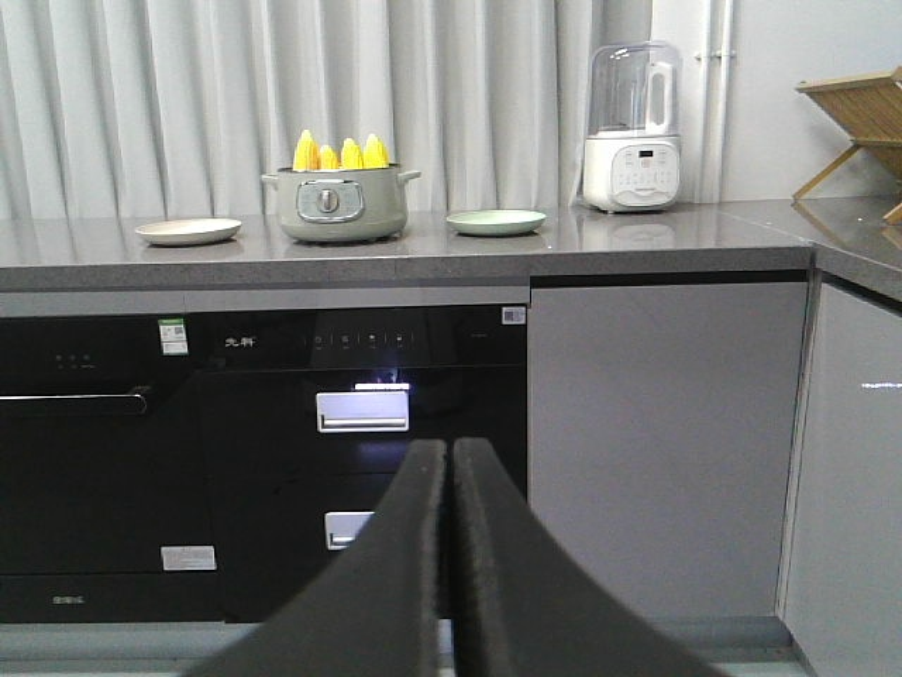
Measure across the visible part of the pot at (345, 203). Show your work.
Real size ~ 23.4 cm
Opposite edges: (279, 206), (405, 202)
Size in the image = sqrt((405 - 279)**2 + (206 - 202)**2) = 126 px
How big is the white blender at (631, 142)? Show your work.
Real size ~ 36.9 cm
Opposite edges: (631, 44), (631, 210)
Size in the image = 210 - 44 = 166 px
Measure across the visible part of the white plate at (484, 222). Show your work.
Real size ~ 18.0 cm
Opposite edges: (448, 222), (541, 222)
Size in the image = 541 - 448 = 93 px
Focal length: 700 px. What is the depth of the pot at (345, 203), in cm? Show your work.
Distance from the camera = focal length * real size / size in the image = 700 * 23.4 / 126 = 130.0 cm
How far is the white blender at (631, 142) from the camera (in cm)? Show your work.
Distance from the camera = focal length * real size / size in the image = 700 * 36.9 / 166 = 155.6 cm
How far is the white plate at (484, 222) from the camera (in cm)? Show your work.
Distance from the camera = focal length * real size / size in the image = 700 * 18.0 / 93 = 135.5 cm
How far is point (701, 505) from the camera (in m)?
1.295
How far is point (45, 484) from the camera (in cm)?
129.9
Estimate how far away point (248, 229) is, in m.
1.523
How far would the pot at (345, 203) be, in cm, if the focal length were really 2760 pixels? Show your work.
Distance from the camera = focal length * real size / size in the image = 2760 * 23.4 / 126 = 512.6 cm
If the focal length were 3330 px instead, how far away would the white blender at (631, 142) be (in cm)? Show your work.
Distance from the camera = focal length * real size / size in the image = 3330 * 36.9 / 166 = 740.2 cm
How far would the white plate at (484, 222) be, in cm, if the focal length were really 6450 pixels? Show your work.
Distance from the camera = focal length * real size / size in the image = 6450 * 18.0 / 93 = 1248.4 cm
